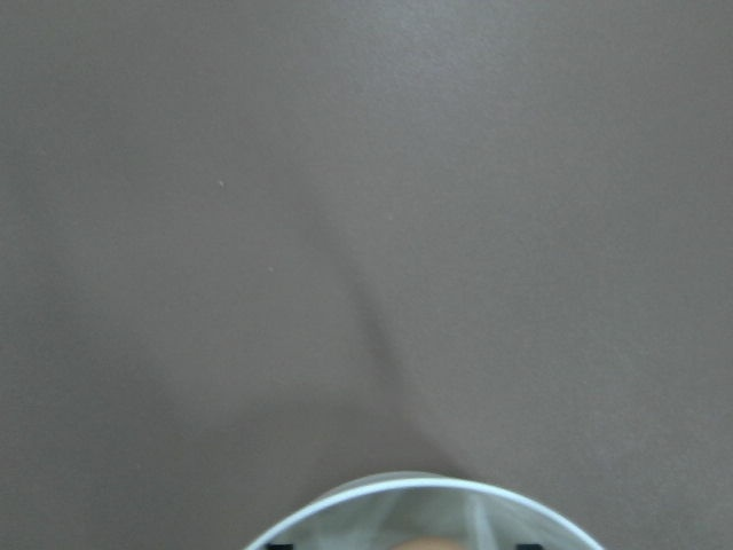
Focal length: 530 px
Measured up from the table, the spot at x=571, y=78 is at 0.0 centimetres.
